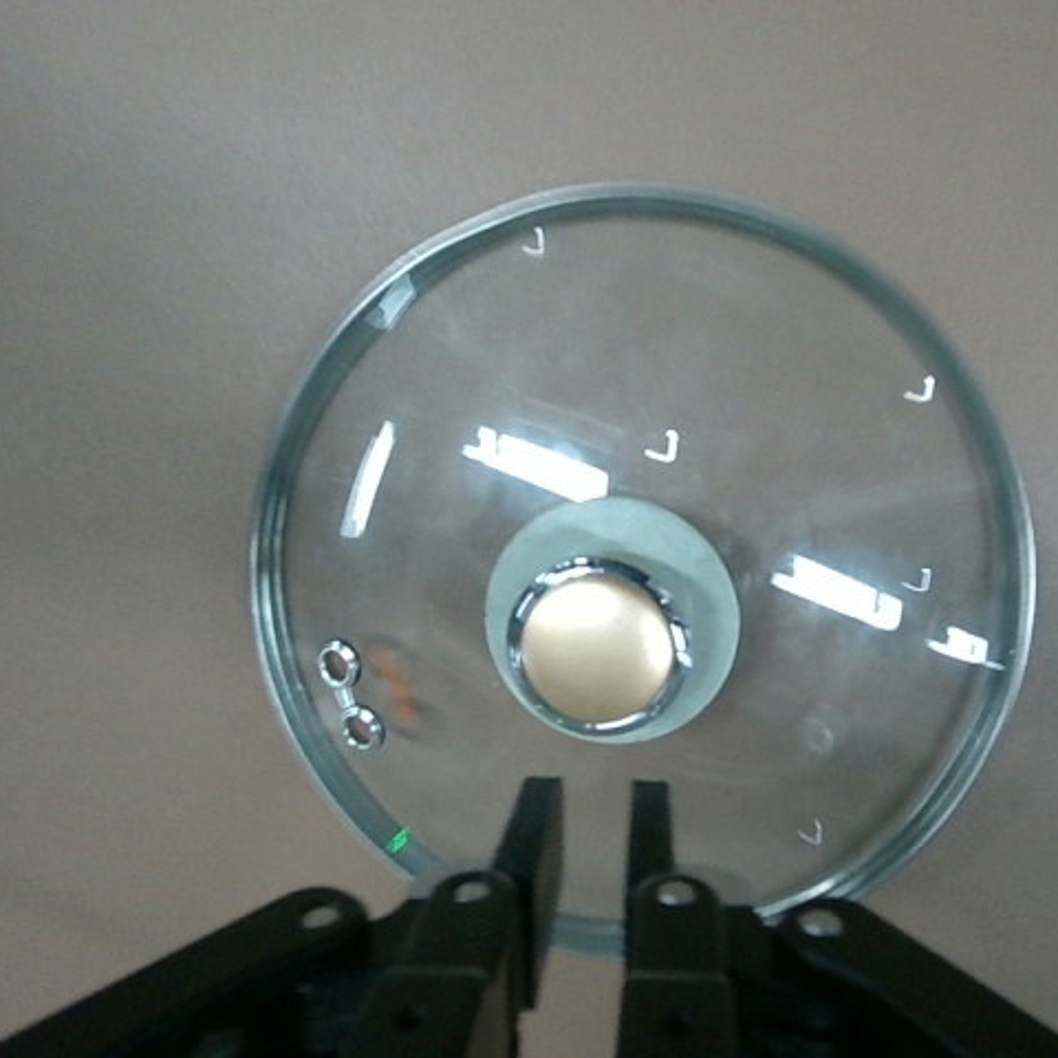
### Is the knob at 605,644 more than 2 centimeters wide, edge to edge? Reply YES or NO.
YES

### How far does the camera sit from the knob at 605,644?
210 millimeters

